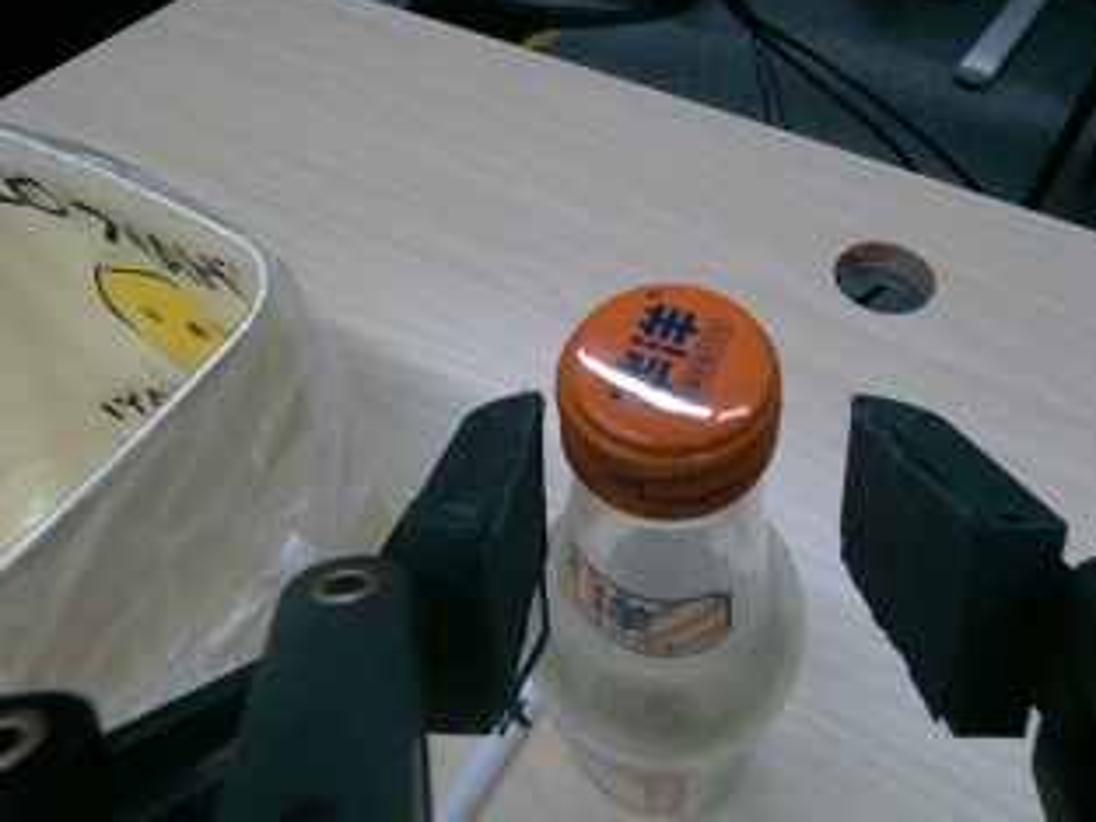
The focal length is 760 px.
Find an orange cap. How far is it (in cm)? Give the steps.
Pixel: (688, 390)
Opposite edges: (558, 400), (779, 400)
Size in the image = 779 - 558 = 221 px
Actual size ≈ 2.5 cm
Distance = focal length · actual size / size in the image = 760 · 2.5 / 221 = 8.6 cm
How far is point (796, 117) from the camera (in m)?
1.428
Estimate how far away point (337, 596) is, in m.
0.066
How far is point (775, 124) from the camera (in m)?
1.418
